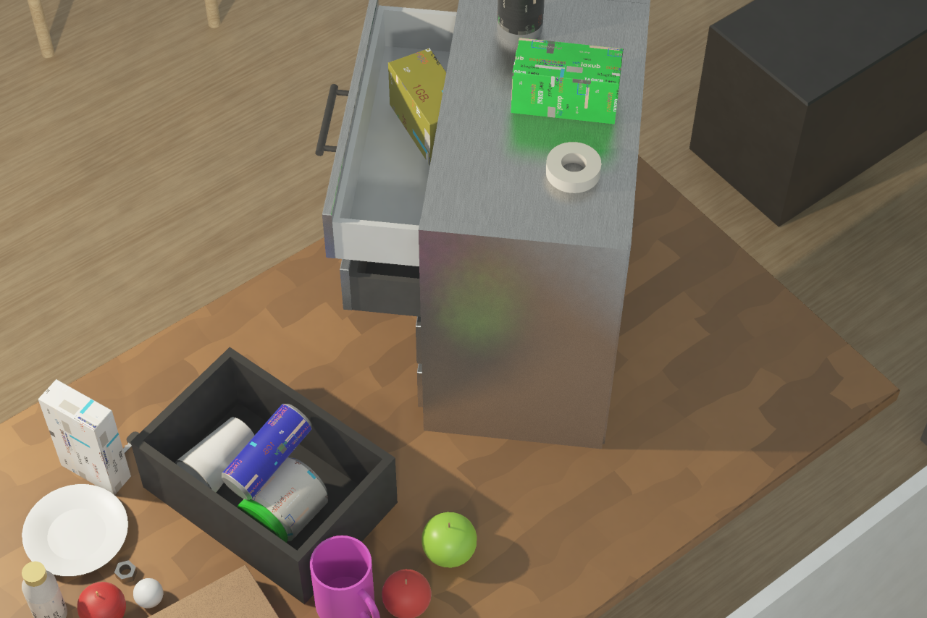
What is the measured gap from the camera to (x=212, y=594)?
2279 mm

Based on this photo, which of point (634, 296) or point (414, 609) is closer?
point (414, 609)

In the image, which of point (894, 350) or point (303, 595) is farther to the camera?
point (894, 350)

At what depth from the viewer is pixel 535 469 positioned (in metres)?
2.445

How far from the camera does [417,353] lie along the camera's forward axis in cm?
237.6

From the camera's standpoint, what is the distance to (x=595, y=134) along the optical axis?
2.212 meters

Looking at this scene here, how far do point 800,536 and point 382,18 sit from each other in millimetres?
1337

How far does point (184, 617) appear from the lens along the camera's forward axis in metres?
2.259

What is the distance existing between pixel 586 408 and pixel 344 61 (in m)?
1.699

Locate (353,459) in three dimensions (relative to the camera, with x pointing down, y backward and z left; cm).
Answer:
(20.9, -237.9, 15.3)

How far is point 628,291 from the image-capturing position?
2.636 metres

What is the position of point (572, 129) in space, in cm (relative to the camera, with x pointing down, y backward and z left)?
(-23.3, -221.7, -14.1)

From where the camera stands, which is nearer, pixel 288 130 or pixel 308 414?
pixel 308 414

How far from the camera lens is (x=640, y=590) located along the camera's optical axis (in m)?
3.082

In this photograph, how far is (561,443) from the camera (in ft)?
8.090

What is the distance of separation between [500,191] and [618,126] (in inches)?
7.46

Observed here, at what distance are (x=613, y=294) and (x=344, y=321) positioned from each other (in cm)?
56.6
